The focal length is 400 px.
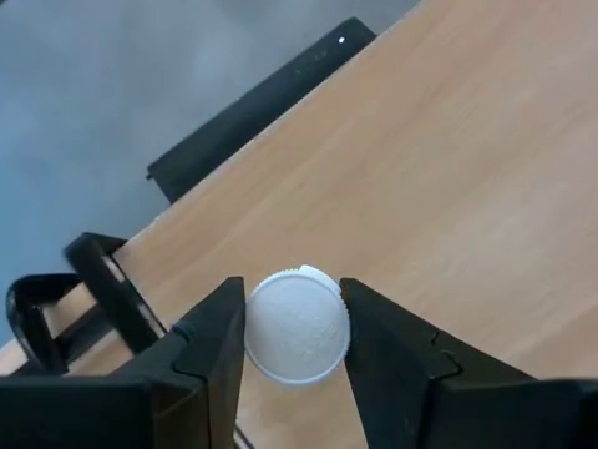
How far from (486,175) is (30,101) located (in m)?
1.145

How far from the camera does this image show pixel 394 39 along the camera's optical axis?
0.175m

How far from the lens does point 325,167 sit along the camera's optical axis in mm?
168

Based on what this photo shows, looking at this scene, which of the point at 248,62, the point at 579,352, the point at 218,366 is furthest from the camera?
the point at 248,62

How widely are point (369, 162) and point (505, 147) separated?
0.053 m

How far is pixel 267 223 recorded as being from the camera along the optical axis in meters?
0.166

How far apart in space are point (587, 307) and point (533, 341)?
0.024 metres

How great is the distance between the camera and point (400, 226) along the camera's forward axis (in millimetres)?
164

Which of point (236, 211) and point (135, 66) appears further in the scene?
point (135, 66)

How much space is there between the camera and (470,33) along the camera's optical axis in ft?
0.570

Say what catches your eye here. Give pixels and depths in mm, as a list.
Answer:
- orange bottle (297, 326): 95 mm

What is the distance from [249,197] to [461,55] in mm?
105

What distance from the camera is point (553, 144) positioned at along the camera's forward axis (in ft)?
0.544

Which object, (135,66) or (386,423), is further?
(135,66)

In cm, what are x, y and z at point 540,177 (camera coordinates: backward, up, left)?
(-16.4, 1.8, -9.3)

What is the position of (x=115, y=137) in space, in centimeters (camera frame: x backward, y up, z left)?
(-94.8, 21.1, 44.9)

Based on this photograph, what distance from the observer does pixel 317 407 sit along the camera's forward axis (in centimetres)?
16.2

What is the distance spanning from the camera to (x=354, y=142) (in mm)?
169
